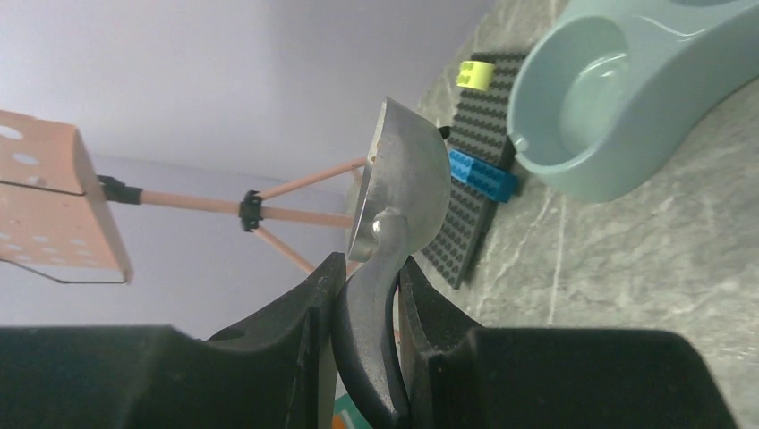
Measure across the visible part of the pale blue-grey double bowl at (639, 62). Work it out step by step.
Physical size: about 16.2 cm
Opposite edges: (510, 100), (720, 100)
Size in pixels = 720 - 510 = 210 px
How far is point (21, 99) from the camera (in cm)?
74.9
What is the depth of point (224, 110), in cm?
77.7
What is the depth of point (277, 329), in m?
0.076
